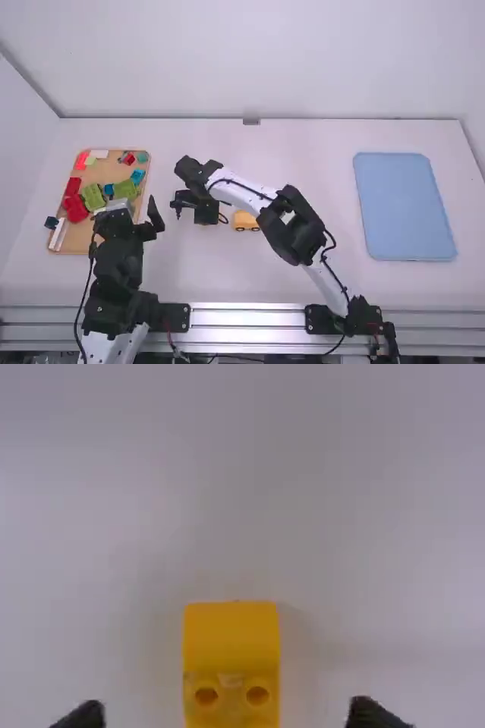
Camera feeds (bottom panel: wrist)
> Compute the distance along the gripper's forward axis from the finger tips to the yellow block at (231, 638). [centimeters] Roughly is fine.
2 cm
